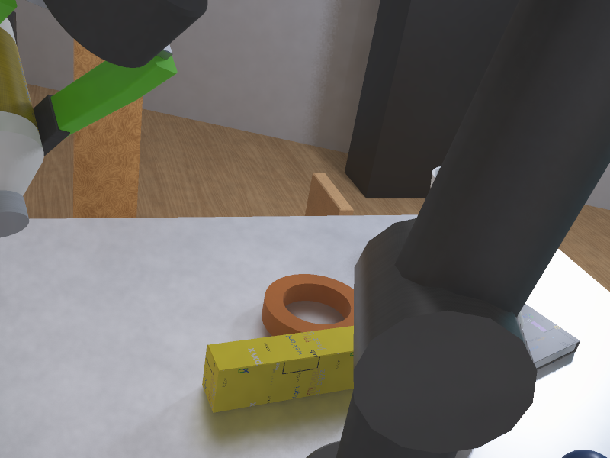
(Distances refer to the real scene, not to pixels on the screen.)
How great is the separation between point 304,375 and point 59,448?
0.218 metres

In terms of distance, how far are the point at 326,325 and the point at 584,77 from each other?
1.462 feet

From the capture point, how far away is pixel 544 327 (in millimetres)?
790

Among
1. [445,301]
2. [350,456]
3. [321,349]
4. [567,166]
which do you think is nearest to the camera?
[567,166]

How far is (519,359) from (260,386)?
300mm

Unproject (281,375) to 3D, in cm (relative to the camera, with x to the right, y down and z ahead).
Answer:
(-2.1, 13.4, 61.8)

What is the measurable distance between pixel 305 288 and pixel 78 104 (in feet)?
1.408

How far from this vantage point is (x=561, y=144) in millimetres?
328

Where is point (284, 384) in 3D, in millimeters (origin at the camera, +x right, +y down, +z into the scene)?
(-19, 143, 625)

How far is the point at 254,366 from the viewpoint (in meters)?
0.598

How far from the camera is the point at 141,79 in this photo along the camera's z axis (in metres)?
0.378

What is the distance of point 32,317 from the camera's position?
68.1 centimetres

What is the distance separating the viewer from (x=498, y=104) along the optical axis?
0.340m

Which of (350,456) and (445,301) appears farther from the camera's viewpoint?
(350,456)

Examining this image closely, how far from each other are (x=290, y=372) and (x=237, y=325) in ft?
0.405

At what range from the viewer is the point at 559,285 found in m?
0.917

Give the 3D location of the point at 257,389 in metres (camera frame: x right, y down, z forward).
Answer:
(-0.043, 0.145, 0.614)

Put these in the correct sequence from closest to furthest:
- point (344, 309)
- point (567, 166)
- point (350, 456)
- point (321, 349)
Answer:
point (567, 166), point (350, 456), point (321, 349), point (344, 309)

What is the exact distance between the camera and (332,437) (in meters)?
0.606

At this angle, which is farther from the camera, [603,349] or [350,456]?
[603,349]

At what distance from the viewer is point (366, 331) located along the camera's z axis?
38.4 cm

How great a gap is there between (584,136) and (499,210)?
0.054m
